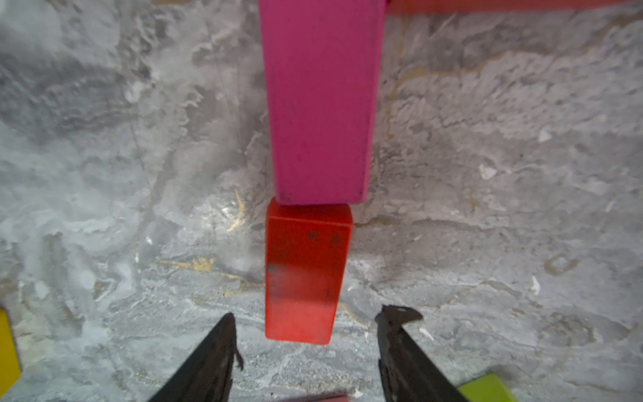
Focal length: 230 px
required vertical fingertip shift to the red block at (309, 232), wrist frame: up by 0.047 metres
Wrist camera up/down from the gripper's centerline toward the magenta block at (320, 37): up
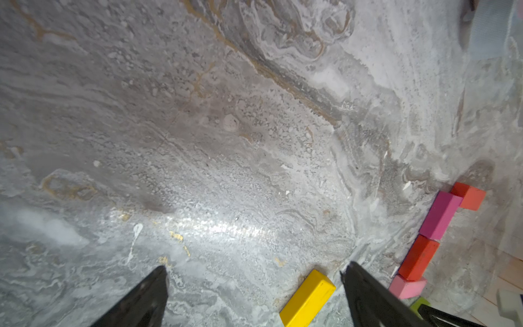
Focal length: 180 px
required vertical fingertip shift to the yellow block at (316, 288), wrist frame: down by 0.093 metres
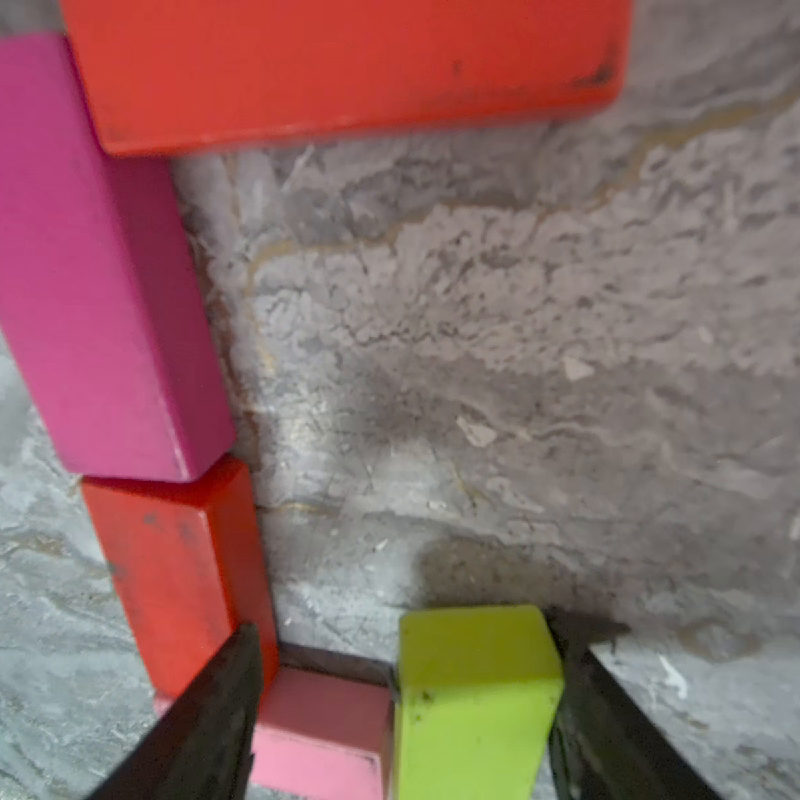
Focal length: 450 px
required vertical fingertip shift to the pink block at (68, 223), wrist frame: up by 0.080 metres
